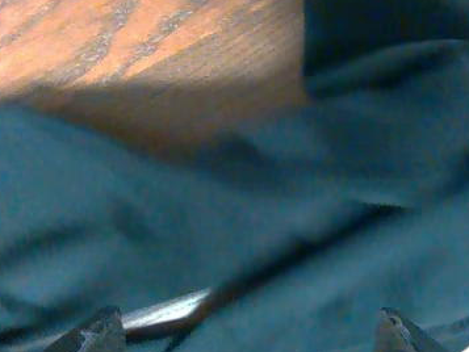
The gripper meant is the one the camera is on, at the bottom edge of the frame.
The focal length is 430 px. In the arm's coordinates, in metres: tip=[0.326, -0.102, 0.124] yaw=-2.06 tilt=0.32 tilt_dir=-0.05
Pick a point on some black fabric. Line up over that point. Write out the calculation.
Black fabric: pixel (409, 181)
Where the gripper would land: (285, 217)
Error right in the picture ≈ 0.060 m
Error up in the picture ≈ 0.021 m
Picture right, in the arm's axes = (cos(yaw), sin(yaw)) = (cos(-2.06), sin(-2.06)) = (-0.470, -0.883)
Picture up, in the arm's axes = (-sin(yaw), cos(yaw)) = (0.883, -0.470)
Move = error right × picture right + error up × picture up = 0.060 × (-0.470, -0.883) + 0.021 × (0.883, -0.470) = (-0.010, -0.063) m
Target = tip + move = (0.326, -0.102) + (-0.010, -0.063) = (0.316, -0.165) m
Distance to move = √((-0.010)² + (-0.063)²) = 0.064 m
Already lined up (within 0.02 m)? 0.064 ≥ 0.02, so no
